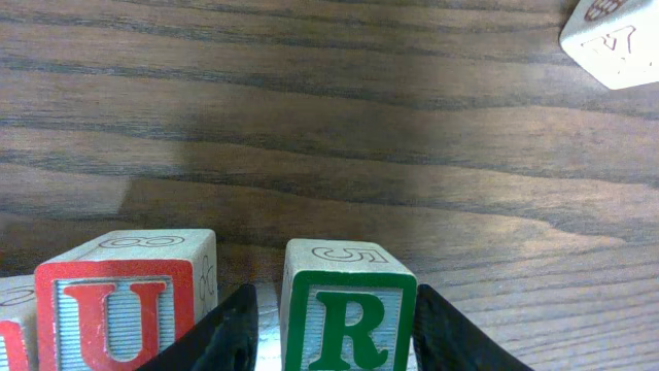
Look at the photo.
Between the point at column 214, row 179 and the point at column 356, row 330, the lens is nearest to the point at column 356, row 330.
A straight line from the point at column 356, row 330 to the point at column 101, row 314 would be 5 centimeters long.
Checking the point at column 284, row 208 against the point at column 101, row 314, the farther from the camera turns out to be the point at column 284, row 208.
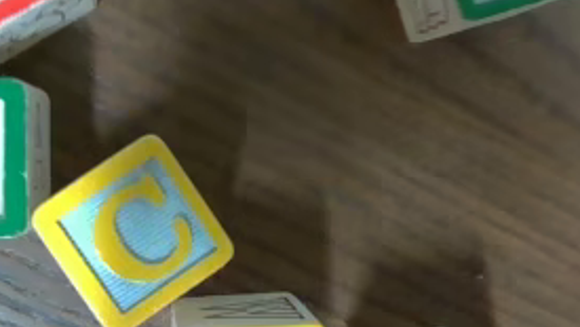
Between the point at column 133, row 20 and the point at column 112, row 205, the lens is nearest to the point at column 112, row 205.
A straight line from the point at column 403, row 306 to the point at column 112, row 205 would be 8 centimeters long.
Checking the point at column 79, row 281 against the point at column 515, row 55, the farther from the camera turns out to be the point at column 515, row 55.
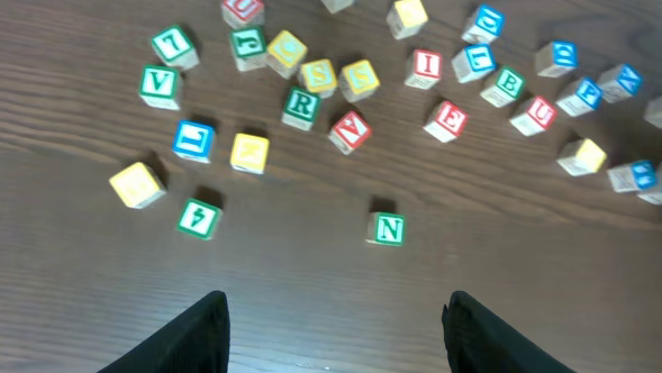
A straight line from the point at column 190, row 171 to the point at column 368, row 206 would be 18 centimeters long.
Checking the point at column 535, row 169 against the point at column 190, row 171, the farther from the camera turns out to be the point at column 535, row 169.
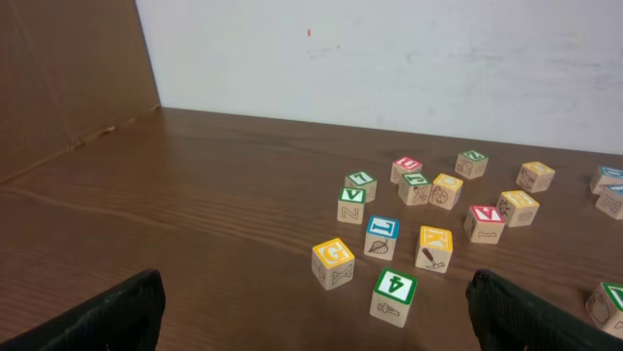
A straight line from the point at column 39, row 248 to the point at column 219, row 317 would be 23 centimeters long.
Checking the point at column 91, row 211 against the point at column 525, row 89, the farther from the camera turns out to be the point at column 525, row 89.
